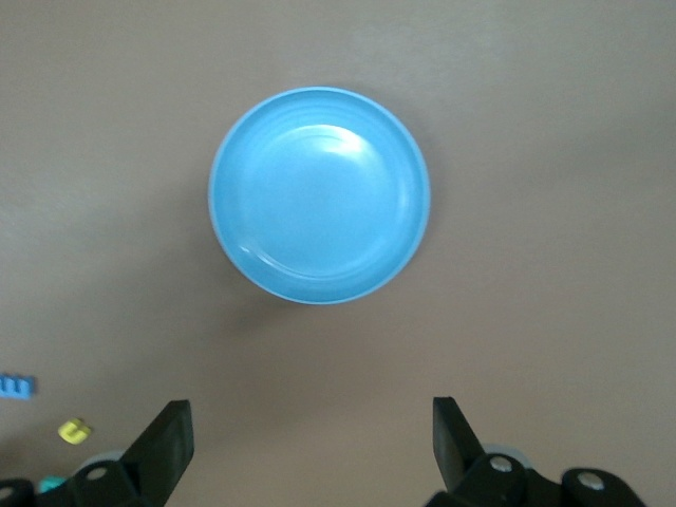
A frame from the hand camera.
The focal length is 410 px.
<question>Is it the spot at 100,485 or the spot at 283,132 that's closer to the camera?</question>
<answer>The spot at 100,485</answer>
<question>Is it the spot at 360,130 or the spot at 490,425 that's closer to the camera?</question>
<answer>The spot at 360,130</answer>
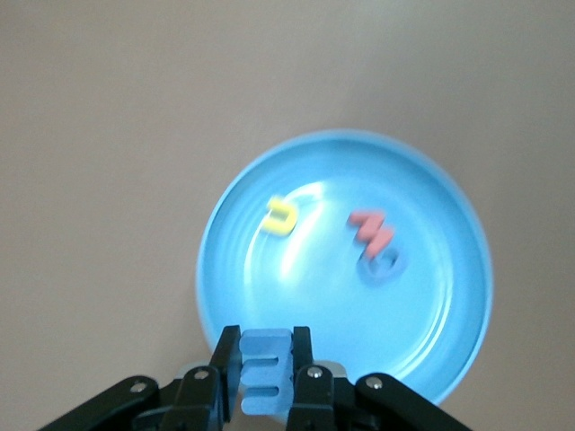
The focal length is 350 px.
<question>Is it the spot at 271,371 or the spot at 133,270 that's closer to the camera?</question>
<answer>The spot at 271,371</answer>
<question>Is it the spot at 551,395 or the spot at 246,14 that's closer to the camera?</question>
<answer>The spot at 551,395</answer>
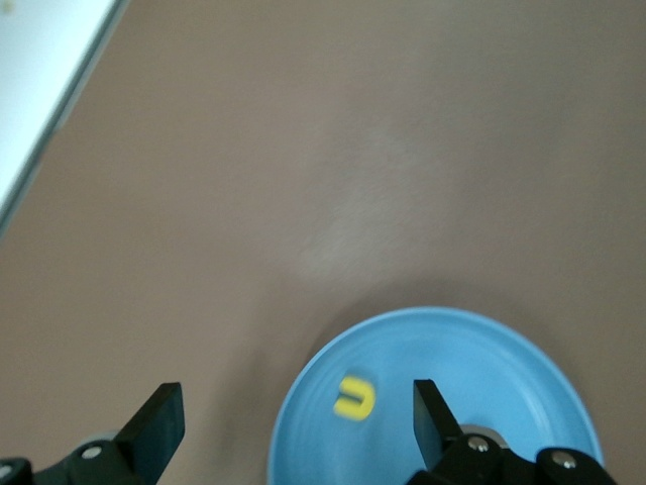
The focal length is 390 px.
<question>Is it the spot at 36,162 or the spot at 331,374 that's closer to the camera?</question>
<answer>The spot at 331,374</answer>
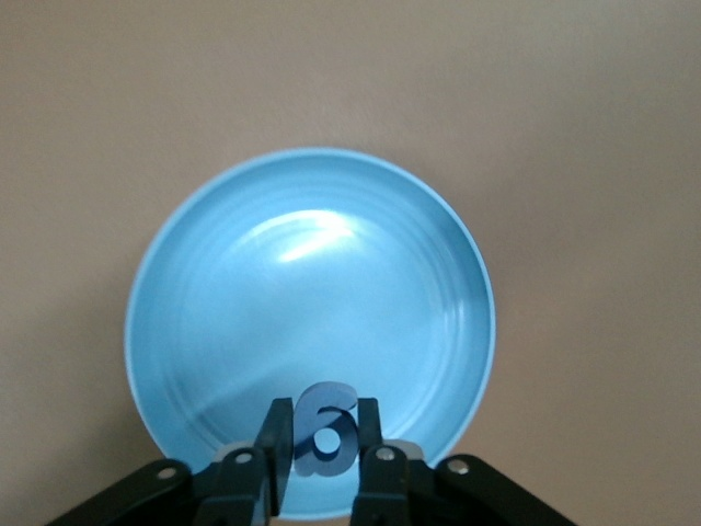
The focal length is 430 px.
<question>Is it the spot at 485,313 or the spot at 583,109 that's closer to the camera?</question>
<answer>The spot at 485,313</answer>
